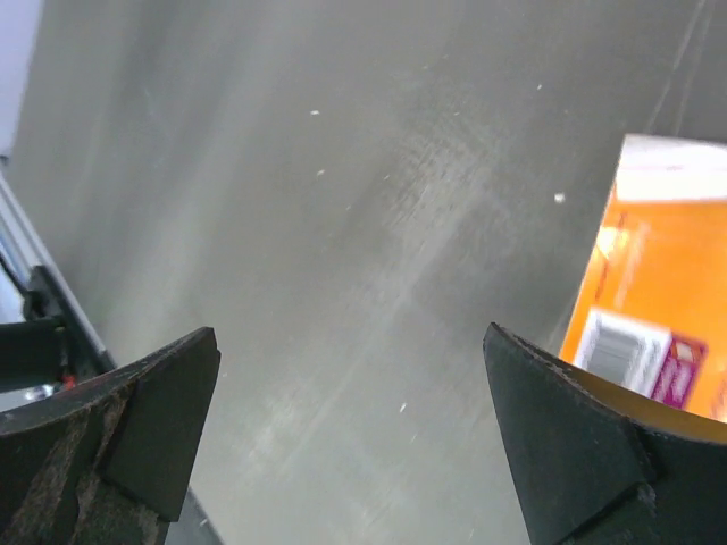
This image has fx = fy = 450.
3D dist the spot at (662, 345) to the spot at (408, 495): 14.0 cm.
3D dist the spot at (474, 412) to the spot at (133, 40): 37.9 cm.
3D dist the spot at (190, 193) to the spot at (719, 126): 30.0 cm.
